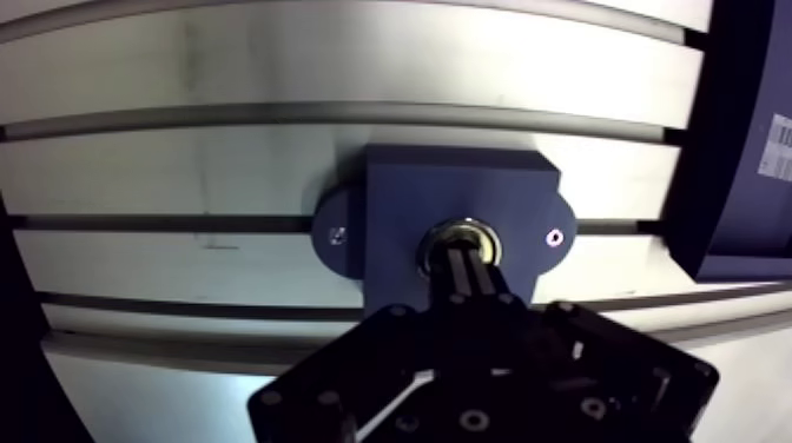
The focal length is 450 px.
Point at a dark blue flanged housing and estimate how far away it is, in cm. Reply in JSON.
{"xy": [407, 194], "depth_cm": 16.5}
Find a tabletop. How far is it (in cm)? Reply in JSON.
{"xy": [177, 153], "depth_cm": 17.8}
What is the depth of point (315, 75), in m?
0.166
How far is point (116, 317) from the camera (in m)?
0.218
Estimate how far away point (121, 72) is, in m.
0.159
